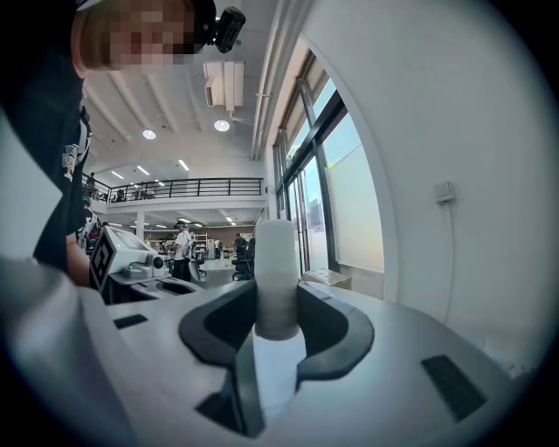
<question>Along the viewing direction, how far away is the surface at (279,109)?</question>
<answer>3.058 m</answer>
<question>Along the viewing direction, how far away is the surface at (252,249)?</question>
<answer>3.523 m</answer>
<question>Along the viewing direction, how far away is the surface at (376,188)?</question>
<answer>0.694 m</answer>
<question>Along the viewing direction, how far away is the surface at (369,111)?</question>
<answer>0.636 m</answer>
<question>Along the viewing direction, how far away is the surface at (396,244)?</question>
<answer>0.575 m</answer>
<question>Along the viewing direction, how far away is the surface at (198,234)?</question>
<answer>5.842 m</answer>
